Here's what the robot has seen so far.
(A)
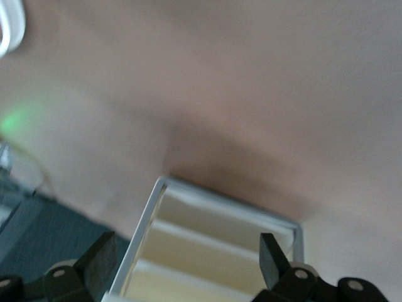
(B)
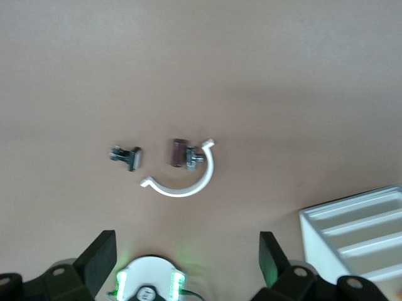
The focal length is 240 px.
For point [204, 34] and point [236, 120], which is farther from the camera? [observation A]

point [236, 120]

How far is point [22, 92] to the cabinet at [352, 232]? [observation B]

31.9 inches

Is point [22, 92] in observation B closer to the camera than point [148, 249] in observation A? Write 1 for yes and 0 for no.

0

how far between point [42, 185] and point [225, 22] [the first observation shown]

26.0 inches

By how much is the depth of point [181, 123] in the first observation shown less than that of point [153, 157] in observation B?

9.2 inches

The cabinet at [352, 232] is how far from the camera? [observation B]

23.3 inches

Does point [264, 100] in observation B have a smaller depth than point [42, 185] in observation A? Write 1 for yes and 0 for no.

1

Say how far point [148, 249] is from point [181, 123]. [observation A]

8.0 inches

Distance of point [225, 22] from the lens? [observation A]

8.9 inches

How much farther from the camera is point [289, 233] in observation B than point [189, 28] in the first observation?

17.9 inches

